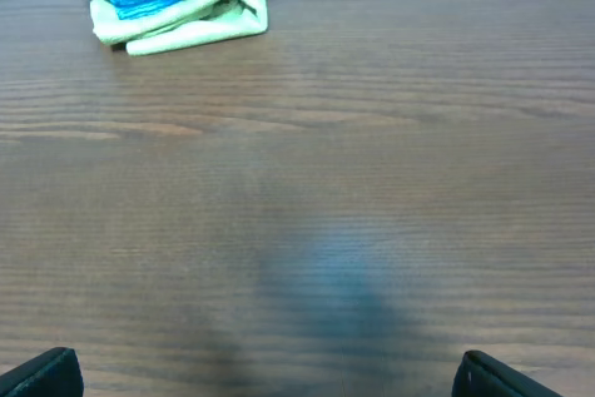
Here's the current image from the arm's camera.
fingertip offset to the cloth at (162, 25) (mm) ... left by 88; up by 74; forward by 320
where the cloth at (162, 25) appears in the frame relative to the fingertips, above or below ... above
